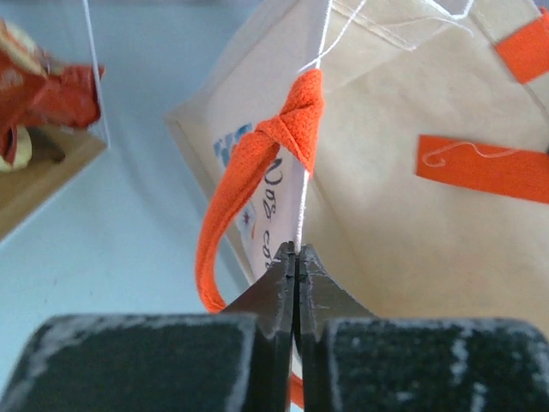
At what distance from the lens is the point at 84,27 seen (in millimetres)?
537

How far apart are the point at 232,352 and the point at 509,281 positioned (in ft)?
1.04

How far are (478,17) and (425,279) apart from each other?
0.23 m

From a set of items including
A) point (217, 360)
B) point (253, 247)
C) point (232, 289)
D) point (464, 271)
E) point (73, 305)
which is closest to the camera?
point (217, 360)

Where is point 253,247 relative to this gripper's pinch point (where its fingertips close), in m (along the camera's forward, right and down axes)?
(0.028, -0.020, 0.001)

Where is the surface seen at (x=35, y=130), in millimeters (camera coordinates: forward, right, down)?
(425, -262, -84)

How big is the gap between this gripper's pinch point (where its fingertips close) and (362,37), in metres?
0.18

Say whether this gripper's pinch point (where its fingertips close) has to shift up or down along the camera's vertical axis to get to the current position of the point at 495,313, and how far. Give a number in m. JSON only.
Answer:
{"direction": "down", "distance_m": 0.073}

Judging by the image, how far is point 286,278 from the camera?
0.10 metres

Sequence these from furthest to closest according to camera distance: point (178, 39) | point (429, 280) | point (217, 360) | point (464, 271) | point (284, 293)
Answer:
1. point (178, 39)
2. point (429, 280)
3. point (464, 271)
4. point (284, 293)
5. point (217, 360)

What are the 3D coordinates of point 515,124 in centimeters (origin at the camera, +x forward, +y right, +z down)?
(26.0, 17.9, -6.1)

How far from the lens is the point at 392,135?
313 mm

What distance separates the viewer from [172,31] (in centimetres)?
58.2

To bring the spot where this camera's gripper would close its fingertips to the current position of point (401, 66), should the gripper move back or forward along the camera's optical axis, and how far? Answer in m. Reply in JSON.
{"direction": "forward", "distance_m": 0.124}

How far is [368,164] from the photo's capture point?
13.37 inches

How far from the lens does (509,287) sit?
28.2 centimetres

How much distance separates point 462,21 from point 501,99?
0.06 meters

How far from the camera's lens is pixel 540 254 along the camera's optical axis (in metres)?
0.26

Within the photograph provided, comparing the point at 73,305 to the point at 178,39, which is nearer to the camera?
the point at 73,305

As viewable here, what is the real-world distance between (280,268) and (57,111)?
0.30 meters

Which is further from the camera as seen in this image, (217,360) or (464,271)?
(464,271)

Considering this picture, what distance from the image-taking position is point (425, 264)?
34.3 cm

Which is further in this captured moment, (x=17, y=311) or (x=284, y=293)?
(x=17, y=311)

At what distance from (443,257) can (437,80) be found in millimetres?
155

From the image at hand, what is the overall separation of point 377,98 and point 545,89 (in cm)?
11.9

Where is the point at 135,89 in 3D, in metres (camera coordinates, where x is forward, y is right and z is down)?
(0.515, -0.187, -0.158)

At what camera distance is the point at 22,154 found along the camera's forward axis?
1.281ft
